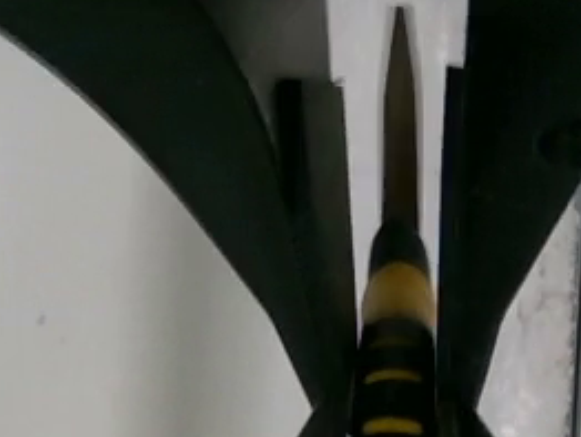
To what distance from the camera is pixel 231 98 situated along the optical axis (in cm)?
9.1

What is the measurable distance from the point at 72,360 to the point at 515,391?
0.310 metres

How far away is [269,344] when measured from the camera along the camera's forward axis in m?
0.525

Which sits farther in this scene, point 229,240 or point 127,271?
point 127,271

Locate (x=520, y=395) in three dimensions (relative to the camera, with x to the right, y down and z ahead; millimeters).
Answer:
(120, 93, 440)

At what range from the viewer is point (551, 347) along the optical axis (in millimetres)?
435

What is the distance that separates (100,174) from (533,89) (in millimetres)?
544

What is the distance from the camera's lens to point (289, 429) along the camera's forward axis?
0.509 m

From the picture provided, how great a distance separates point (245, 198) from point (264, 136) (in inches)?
0.47

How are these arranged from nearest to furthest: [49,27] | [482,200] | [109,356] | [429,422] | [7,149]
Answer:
1. [49,27]
2. [482,200]
3. [429,422]
4. [109,356]
5. [7,149]

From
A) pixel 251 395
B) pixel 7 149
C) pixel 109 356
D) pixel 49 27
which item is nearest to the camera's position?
pixel 49 27

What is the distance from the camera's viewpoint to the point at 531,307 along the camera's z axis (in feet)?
1.452

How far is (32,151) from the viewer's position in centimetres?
64.7

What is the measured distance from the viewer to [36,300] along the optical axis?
628 millimetres

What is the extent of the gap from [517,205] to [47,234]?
1.833 ft

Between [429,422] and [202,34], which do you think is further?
[429,422]

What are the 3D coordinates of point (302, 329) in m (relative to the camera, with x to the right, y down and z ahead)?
(0.002, 0.016, 0.128)

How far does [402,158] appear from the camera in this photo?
163mm

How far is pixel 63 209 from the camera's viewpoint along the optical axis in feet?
2.050

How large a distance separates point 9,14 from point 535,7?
1.78 inches

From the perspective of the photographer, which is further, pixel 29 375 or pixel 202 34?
pixel 29 375

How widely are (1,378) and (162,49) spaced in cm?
60.0

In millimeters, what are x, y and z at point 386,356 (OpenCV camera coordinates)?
(16, 22, 140)
